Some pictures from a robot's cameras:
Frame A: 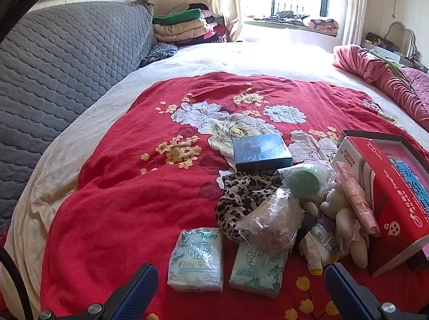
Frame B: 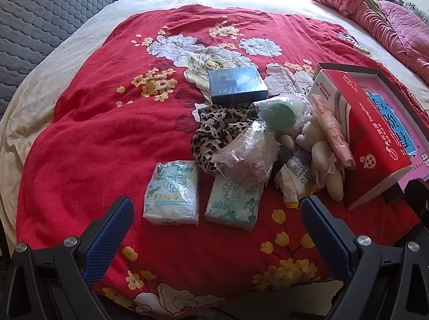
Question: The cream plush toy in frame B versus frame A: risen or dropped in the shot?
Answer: risen

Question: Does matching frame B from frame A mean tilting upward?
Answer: no

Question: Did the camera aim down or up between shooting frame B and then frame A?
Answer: up

